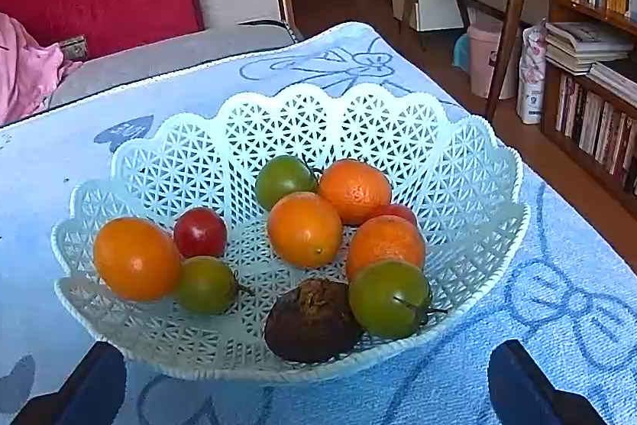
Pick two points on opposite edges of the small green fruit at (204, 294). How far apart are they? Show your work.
Physical size: about 2.8 cm
Edge pixels: (199, 316), (214, 257)
Size in the image = sqrt((214 - 199)^2 + (316 - 257)^2) = 61 px
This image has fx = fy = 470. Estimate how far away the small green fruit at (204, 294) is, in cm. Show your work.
Distance = focal length * physical size / size in the image = 470 * 2.8 / 61 = 21.6 cm
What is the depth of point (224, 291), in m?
0.21
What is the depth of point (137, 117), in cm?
45.0
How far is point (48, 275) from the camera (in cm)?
27.0
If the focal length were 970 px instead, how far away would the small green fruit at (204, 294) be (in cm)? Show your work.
Distance = focal length * physical size / size in the image = 970 * 2.8 / 61 = 44.5 cm
